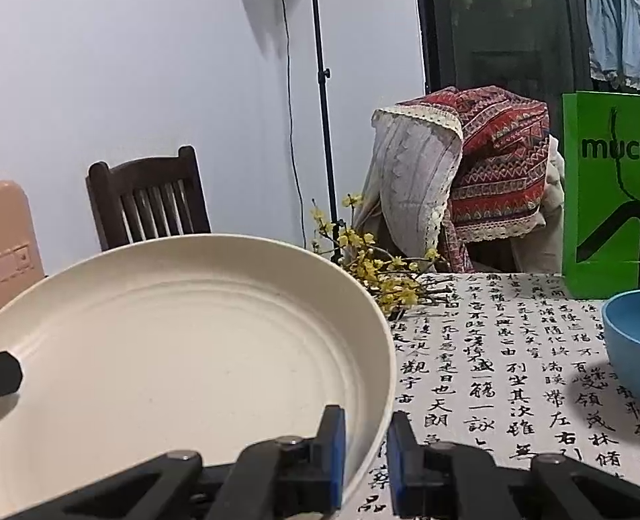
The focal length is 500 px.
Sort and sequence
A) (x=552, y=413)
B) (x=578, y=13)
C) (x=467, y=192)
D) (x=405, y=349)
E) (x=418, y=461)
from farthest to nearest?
(x=578, y=13) → (x=467, y=192) → (x=405, y=349) → (x=552, y=413) → (x=418, y=461)

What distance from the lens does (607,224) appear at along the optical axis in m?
0.571

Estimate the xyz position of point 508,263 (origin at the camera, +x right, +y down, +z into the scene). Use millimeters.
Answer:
(511, 5, 1292)

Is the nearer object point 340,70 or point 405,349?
point 405,349

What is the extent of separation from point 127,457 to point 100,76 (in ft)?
3.639

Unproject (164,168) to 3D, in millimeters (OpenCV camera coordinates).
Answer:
(-410, -242, 1257)

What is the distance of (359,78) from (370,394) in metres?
1.905

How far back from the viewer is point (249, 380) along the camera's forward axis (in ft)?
0.610

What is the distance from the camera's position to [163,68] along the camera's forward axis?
1.283m

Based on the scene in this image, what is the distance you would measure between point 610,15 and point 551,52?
30.77 inches

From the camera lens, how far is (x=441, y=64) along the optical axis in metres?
1.958

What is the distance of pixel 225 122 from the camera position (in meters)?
1.635

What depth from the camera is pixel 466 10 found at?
1.916 m

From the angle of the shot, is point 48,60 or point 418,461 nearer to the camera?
point 418,461

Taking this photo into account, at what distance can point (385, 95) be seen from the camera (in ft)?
6.304

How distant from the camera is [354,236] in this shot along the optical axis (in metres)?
0.640

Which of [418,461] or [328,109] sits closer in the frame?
[418,461]

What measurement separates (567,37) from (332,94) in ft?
3.428

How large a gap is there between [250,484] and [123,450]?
113 millimetres

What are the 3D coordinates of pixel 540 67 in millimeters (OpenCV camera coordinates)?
(929, -855, 1901)

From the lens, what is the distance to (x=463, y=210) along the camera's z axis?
118.8cm

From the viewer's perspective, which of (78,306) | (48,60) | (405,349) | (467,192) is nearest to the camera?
(78,306)

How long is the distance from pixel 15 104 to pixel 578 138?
0.965 meters
